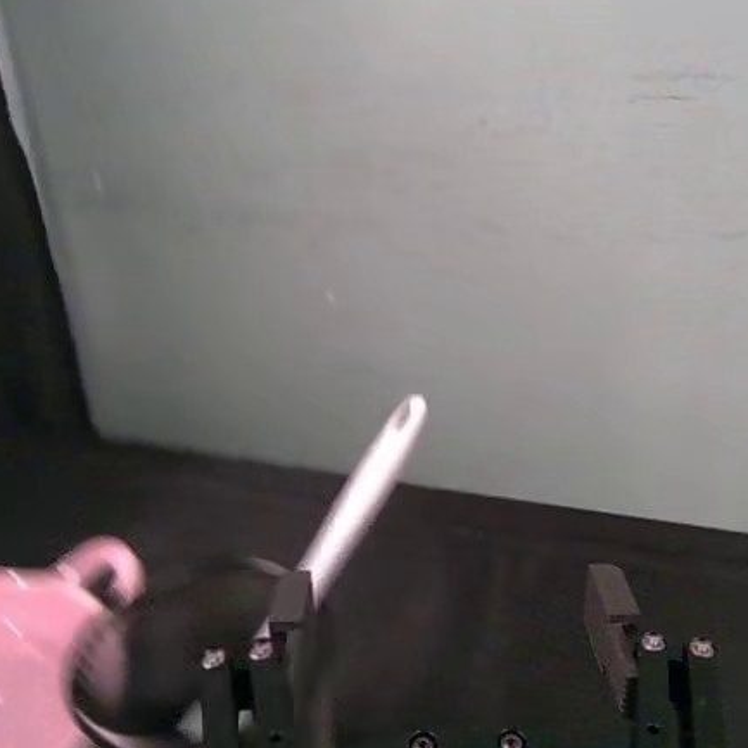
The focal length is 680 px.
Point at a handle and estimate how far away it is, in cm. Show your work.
Position in the image: (102, 562)
Opposite edges: (93, 590), (118, 539)
Apparent size = √((118 − 93)² + (590 − 539)²) = 57 px
Physical size ≈ 2.7 cm
Depth = focal length × physical size / apparent size = 680 × 2.7 / 57 = 32.2 cm
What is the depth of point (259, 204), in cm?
80.8
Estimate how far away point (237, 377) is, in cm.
90.3
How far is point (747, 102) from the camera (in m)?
0.621
